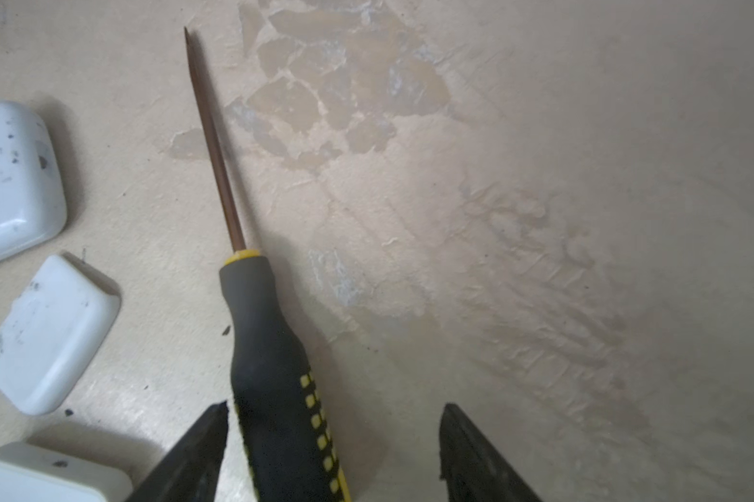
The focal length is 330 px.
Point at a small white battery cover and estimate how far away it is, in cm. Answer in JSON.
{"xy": [34, 360], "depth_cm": 12.2}
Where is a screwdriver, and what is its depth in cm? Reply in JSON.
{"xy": [295, 466], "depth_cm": 9.6}
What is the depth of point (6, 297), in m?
0.132
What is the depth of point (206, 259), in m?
0.129
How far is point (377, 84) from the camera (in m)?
0.134
